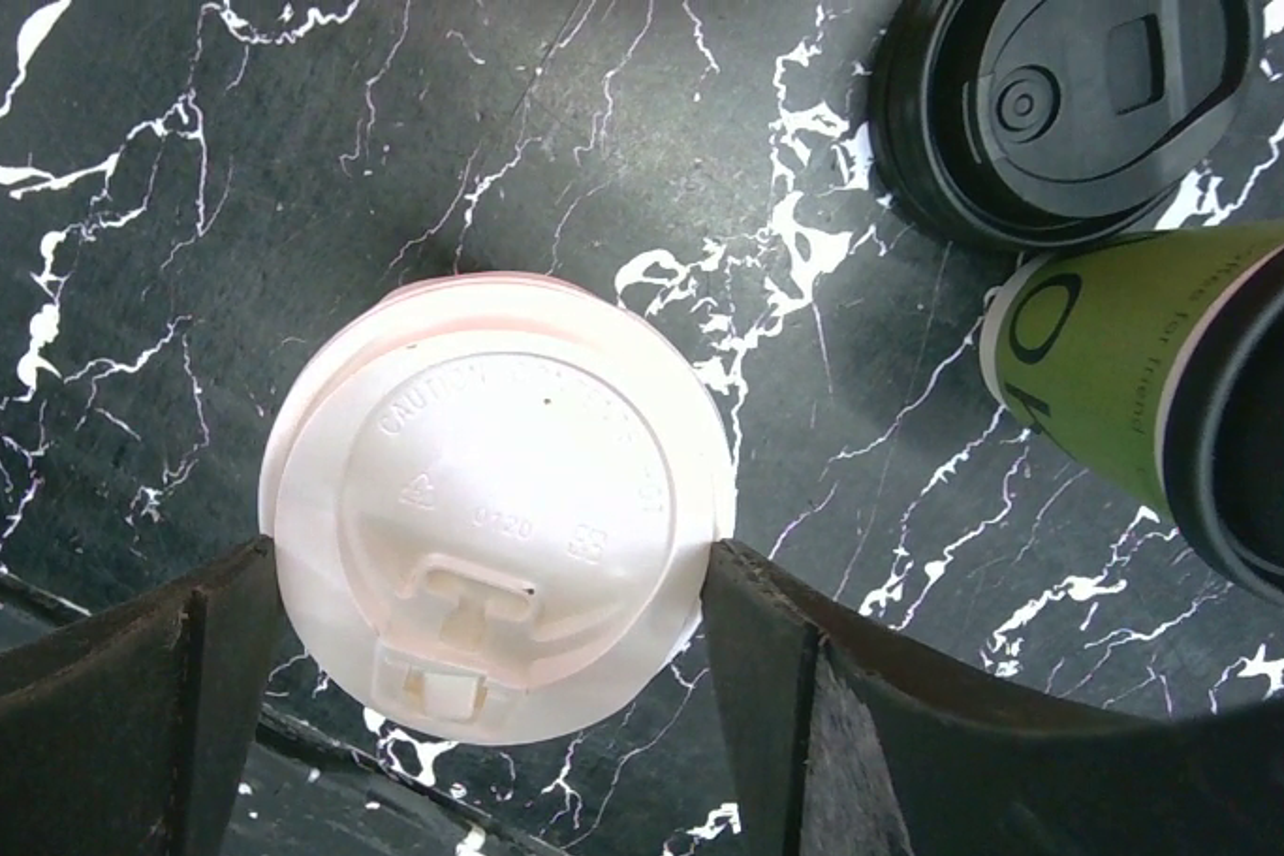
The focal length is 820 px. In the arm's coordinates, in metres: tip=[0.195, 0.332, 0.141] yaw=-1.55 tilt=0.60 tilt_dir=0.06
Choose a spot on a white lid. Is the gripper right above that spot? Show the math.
White lid: at (499, 480)
Going straight down, the gripper lands at: (488, 556)
Error right in the picture: about 0.002 m
Error up in the picture: about 0.017 m
Picture right, in the arm's axes = (cos(yaw), sin(yaw)) = (cos(-1.55), sin(-1.55)) = (0.021, -1.000)
Picture up, in the arm's axes = (-sin(yaw), cos(yaw)) = (1.000, 0.021)
Move = error right * picture right + error up * picture up = 0.002 * (0.021, -1.000) + 0.017 * (1.000, 0.021) = (0.017, -0.002) m
Goal = tip + move = (0.195, 0.332) + (0.017, -0.002) = (0.212, 0.330) m
Distance to move = sqrt(0.017^2 + (-0.002)^2) = 0.017 m
Lined up (within 0.02 m)? 0.017 < 0.02, so yes
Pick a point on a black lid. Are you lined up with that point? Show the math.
Black lid: at (1053, 104)
Going straight down, the gripper lands at: (488, 556)
Error right in the picture: about 0.143 m
Error up in the picture: about 0.090 m
Picture right, in the arm's axes = (cos(yaw), sin(yaw)) = (cos(-1.55), sin(-1.55)) = (0.021, -1.000)
Picture up, in the arm's axes = (-sin(yaw), cos(yaw)) = (1.000, 0.021)
Move = error right * picture right + error up * picture up = 0.143 * (0.021, -1.000) + 0.090 * (1.000, 0.021) = (0.093, -0.141) m
Goal = tip + move = (0.195, 0.332) + (0.093, -0.141) = (0.288, 0.191) m
Distance to move = sqrt(0.093^2 + (-0.141)^2) = 0.169 m
Lined up (within 0.02 m)? 0.169 >= 0.02, so no
